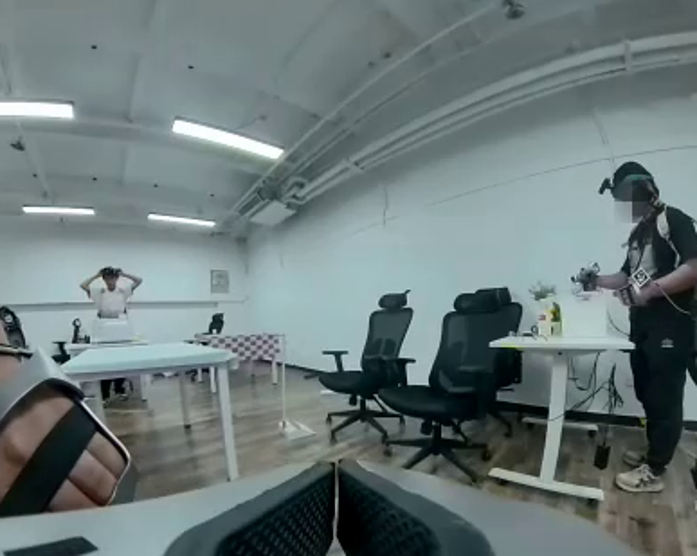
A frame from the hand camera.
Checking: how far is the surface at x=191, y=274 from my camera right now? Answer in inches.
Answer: Its depth is about 214.8 in.
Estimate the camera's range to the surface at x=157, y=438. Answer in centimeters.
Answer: The surface at x=157, y=438 sits about 165.5 cm away.
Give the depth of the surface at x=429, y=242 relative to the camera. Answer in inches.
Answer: About 119.4 in from the camera.
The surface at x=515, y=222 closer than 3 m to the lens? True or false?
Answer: True
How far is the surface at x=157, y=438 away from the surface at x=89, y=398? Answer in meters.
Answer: They're about 1.058 m apart.
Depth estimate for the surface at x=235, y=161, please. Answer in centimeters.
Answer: Somewhere near 375.8 cm.
